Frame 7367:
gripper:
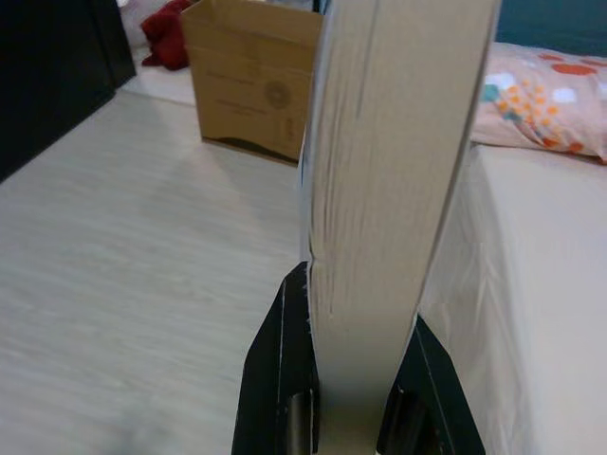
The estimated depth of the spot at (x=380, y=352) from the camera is 2.5 in.
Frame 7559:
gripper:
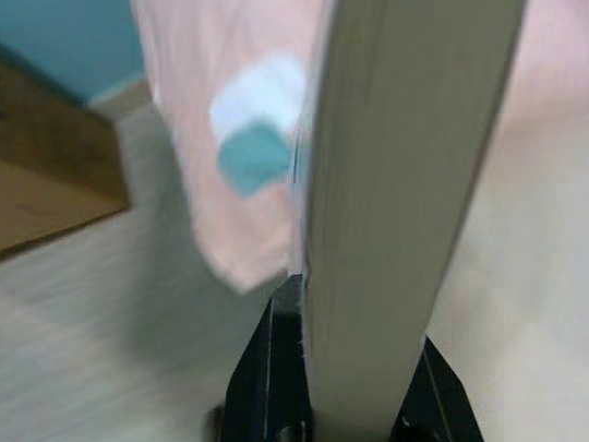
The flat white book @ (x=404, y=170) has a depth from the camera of 2.1 in.
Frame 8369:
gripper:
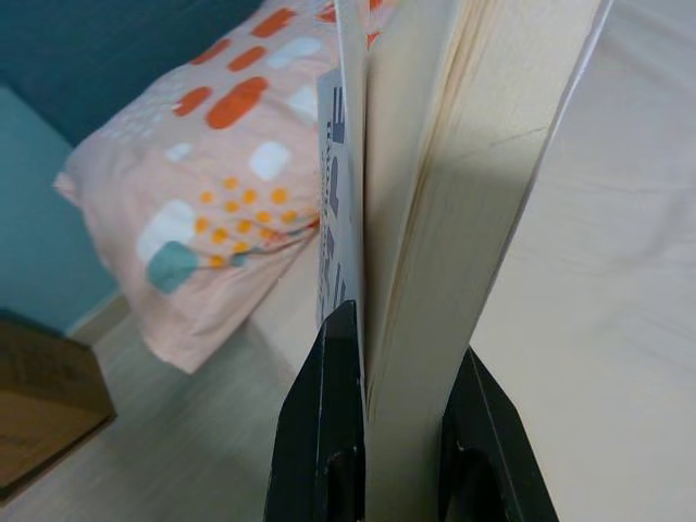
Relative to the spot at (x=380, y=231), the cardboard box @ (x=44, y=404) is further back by 28.0 in.
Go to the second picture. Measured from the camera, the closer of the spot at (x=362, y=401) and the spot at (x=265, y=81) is the spot at (x=362, y=401).
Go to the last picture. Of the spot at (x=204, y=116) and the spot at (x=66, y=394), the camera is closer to the spot at (x=204, y=116).
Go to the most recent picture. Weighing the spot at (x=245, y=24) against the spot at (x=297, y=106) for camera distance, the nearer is the spot at (x=297, y=106).
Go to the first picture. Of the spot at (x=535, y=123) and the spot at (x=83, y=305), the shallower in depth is the spot at (x=535, y=123).
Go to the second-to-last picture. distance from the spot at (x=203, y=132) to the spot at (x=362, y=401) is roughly 9.7 in
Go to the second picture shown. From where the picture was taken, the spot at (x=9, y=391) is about 34.4 in away.
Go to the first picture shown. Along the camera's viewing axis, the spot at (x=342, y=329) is 2.4 in out.
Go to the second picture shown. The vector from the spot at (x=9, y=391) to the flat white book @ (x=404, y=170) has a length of 42.0 in.
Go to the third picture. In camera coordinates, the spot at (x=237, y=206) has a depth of 16.9 in.
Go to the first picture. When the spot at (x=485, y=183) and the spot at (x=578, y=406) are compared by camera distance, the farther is the spot at (x=485, y=183).
